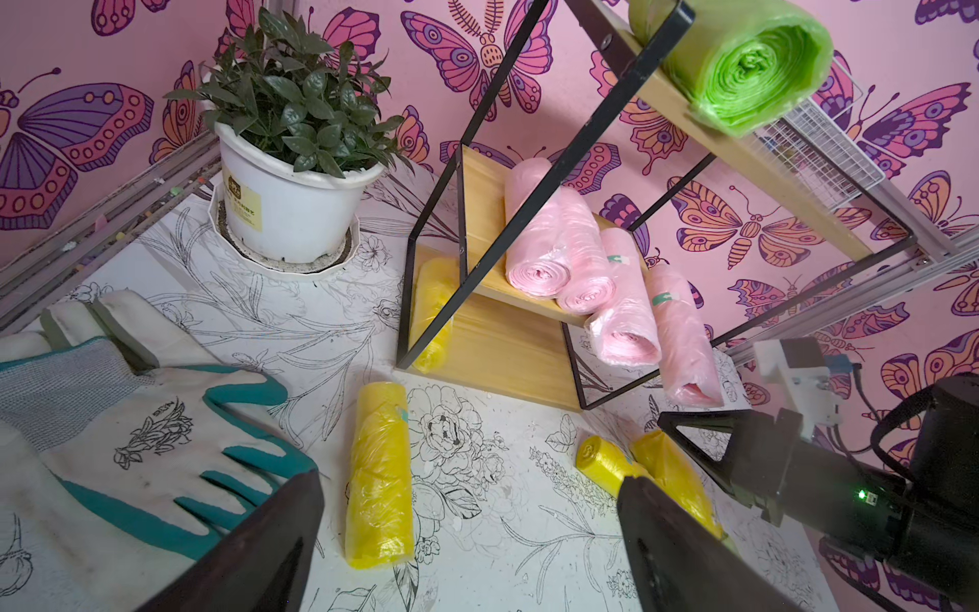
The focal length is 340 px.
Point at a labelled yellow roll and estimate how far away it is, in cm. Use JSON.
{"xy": [603, 462], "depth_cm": 43.1}
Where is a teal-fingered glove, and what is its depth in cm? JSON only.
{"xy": [140, 442], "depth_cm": 24.5}
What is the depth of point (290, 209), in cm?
33.3
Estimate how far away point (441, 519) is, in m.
0.340
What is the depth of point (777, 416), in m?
0.266
